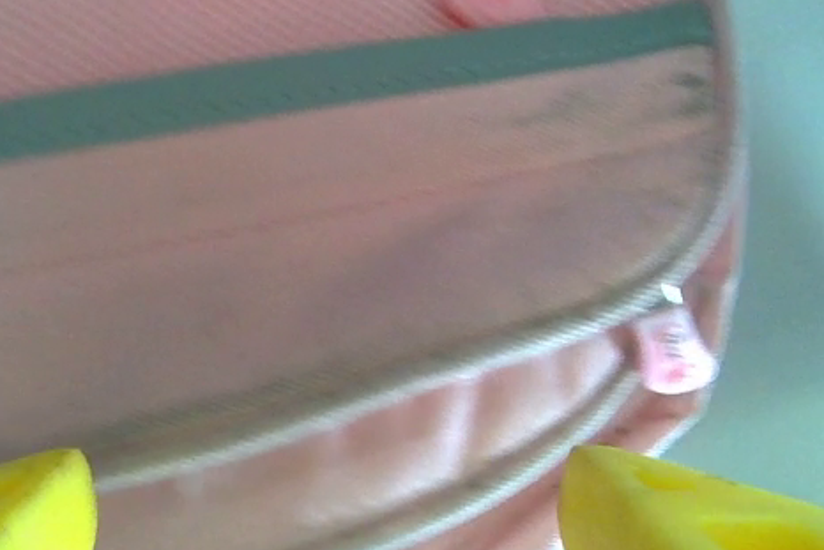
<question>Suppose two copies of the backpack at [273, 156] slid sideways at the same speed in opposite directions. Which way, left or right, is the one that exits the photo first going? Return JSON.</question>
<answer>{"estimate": "left"}</answer>
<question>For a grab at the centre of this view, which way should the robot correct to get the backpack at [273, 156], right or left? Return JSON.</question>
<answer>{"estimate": "left"}</answer>
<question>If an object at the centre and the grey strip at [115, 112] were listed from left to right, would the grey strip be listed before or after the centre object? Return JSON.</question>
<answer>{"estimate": "before"}</answer>
